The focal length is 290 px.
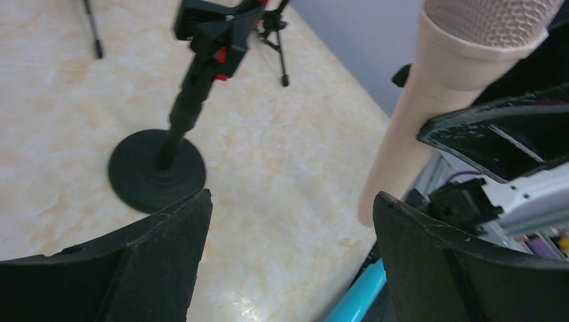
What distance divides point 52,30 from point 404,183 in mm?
456

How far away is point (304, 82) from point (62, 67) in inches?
15.84

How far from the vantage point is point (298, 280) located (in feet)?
1.250

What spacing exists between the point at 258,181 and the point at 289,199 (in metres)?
0.055

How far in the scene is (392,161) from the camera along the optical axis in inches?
7.44

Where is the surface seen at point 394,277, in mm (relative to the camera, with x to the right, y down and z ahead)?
(43, 47, 117)

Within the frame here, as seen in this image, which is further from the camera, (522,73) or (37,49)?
(37,49)

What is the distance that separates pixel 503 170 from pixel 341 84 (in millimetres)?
538

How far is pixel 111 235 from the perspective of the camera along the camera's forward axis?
0.288ft

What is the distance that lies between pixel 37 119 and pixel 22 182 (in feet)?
0.243

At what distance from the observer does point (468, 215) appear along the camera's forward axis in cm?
42.7

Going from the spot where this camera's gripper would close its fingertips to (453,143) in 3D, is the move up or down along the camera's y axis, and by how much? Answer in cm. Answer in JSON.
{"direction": "up", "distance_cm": 2.9}

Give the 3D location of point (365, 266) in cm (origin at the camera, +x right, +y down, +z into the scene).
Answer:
(11.9, 16.5, 45.0)

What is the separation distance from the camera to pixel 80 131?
1.069 ft

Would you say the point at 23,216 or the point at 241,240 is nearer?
the point at 23,216

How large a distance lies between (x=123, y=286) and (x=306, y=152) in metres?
0.441

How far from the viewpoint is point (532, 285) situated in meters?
0.051

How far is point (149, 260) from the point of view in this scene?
0.086 metres

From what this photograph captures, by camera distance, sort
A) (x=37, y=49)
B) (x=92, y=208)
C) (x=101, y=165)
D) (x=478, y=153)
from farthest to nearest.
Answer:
1. (x=37, y=49)
2. (x=101, y=165)
3. (x=92, y=208)
4. (x=478, y=153)

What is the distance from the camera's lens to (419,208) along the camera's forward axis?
531mm

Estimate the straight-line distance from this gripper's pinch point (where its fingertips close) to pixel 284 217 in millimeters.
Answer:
274

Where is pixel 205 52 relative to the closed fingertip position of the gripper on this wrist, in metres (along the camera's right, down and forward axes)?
(-0.054, -0.089, 0.037)

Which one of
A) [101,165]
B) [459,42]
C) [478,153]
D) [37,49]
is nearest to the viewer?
[459,42]

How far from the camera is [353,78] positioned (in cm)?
72.2

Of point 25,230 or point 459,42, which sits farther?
point 25,230

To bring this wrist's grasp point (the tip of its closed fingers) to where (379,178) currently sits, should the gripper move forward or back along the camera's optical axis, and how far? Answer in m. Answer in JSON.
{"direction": "forward", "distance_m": 0.059}

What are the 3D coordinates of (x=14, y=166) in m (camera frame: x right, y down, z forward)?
(-0.268, 0.005, 0.279)
